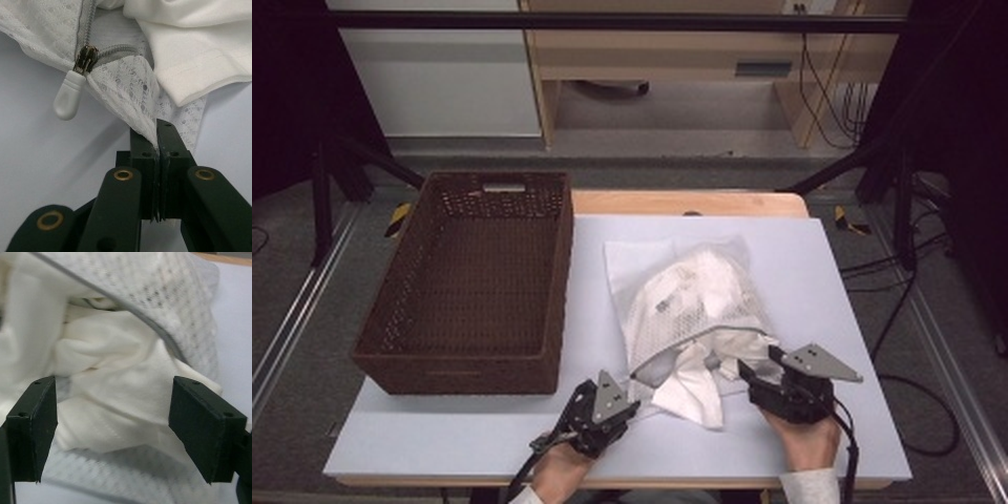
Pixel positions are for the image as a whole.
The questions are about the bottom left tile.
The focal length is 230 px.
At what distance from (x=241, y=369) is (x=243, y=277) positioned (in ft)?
0.610

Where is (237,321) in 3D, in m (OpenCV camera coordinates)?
(0.112, -0.057, 0.250)

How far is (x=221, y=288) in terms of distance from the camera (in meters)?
0.299

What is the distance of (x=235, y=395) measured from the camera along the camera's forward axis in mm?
181

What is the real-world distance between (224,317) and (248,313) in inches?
1.20

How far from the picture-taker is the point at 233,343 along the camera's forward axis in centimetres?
22.4

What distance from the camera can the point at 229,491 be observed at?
11.3cm

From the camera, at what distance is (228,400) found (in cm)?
17.8

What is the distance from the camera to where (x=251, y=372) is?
20.0cm

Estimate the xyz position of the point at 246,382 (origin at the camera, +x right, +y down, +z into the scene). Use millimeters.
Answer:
(92, 4, 191)

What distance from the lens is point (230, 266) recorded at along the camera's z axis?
0.349 meters

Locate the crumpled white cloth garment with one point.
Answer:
(103,373)

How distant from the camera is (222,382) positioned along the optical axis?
0.618ft

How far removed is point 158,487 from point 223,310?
0.207m
